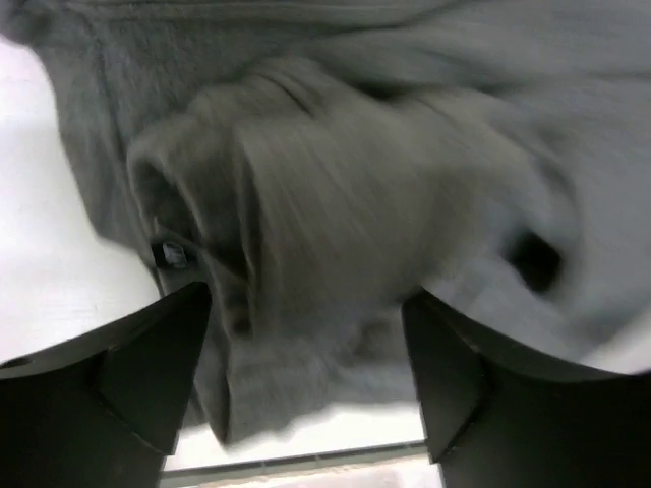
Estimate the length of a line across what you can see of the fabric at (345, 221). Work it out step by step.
Real size ≈ 27.2 cm
Edges: (93, 221), (644, 221)
Size in the image = 644 - 93 = 551 px
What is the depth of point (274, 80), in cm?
13.5
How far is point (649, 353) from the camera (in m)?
0.32
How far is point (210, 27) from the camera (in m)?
0.13
